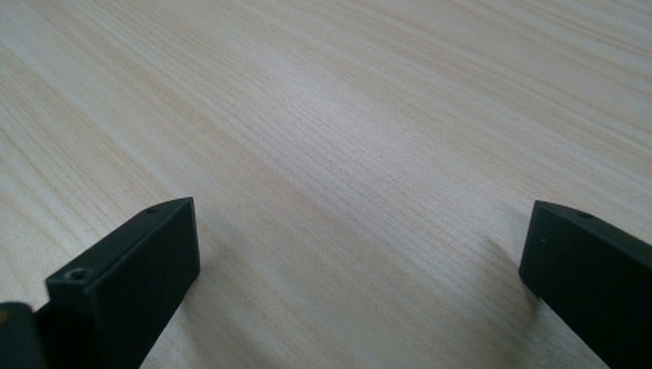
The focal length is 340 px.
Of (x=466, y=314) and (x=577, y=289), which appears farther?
(x=466, y=314)

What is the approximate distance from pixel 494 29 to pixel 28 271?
0.189 m

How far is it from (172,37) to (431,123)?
0.113 meters

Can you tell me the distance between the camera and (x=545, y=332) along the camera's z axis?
89 mm

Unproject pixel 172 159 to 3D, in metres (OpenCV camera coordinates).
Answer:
(-0.052, -0.009, 0.114)

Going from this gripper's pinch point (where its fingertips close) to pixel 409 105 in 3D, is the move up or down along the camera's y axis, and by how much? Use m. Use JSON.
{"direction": "up", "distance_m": 0.036}

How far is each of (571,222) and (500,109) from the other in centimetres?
6.6

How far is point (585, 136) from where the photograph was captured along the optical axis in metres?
0.117

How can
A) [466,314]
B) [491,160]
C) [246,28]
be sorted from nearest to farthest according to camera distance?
[466,314] < [491,160] < [246,28]

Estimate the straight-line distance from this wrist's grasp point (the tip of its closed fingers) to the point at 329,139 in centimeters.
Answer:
2.4

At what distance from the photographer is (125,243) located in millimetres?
58

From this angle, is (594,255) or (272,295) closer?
(594,255)

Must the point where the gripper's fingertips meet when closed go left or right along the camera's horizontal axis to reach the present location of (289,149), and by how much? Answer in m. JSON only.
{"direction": "left", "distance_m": 0.021}

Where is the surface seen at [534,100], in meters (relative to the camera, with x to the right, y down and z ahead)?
(0.079, -0.031, 0.125)

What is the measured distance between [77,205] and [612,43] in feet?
0.694

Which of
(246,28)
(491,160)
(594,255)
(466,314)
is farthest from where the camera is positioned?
(246,28)

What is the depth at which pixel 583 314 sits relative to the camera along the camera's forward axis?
0.216 feet

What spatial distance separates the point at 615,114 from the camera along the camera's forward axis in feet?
0.399

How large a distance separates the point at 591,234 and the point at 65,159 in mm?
150

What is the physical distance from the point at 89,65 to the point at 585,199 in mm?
188

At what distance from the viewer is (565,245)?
70 mm

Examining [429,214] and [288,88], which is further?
[288,88]

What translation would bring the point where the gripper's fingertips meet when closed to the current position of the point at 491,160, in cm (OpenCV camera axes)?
(4.7, -1.5, 0.1)

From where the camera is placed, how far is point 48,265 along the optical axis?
0.098m

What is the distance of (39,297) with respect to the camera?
0.092m

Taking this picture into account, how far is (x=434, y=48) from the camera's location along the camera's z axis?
5.41 inches

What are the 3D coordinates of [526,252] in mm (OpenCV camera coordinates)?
(54, 18, 89)
